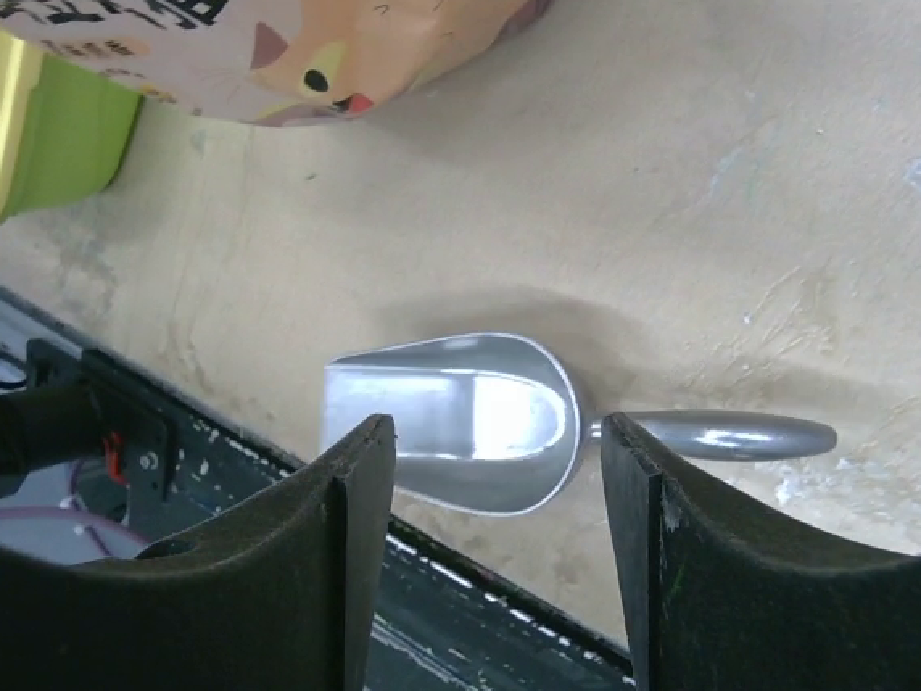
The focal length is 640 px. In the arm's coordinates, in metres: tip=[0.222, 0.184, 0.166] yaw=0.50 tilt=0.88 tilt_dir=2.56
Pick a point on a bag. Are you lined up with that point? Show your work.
Bag: pixel (274, 44)
Going straight down, the gripper lands at: (673, 349)
Gap right in the image: about -0.095 m
Gap up in the image: about 0.109 m
Image right, in the arm's axes = (cos(yaw), sin(yaw)) = (cos(0.50), sin(0.50)) = (0.878, 0.479)
Image up, in the arm's axes = (-sin(yaw), cos(yaw)) = (-0.479, 0.878)
Move = gap right * image right + gap up * image up = -0.095 * (0.878, 0.479) + 0.109 * (-0.479, 0.878) = (-0.136, 0.050) m
Target = tip + move = (0.222, 0.184) + (-0.136, 0.050) = (0.086, 0.234) m
Length of the move = sqrt((-0.136)^2 + 0.050^2) = 0.145 m
Lined up (within 0.02 m)? 0.145 >= 0.02, so no
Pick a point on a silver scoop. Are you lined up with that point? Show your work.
Silver scoop: pixel (493, 426)
Going straight down, the gripper lands at: (673, 349)
Gap right in the image: about -0.095 m
Gap up in the image: about -0.046 m
Image right, in the arm's axes = (cos(yaw), sin(yaw)) = (cos(0.50), sin(0.50)) = (0.878, 0.479)
Image up, in the arm's axes = (-sin(yaw), cos(yaw)) = (-0.479, 0.878)
Move = gap right * image right + gap up * image up = -0.095 * (0.878, 0.479) + (-0.046) * (-0.479, 0.878) = (-0.061, -0.086) m
Target = tip + move = (0.222, 0.184) + (-0.061, -0.086) = (0.161, 0.098) m
Length of the move = sqrt((-0.061)^2 + (-0.086)^2) = 0.105 m
Lined up (within 0.02 m)? 0.105 >= 0.02, so no
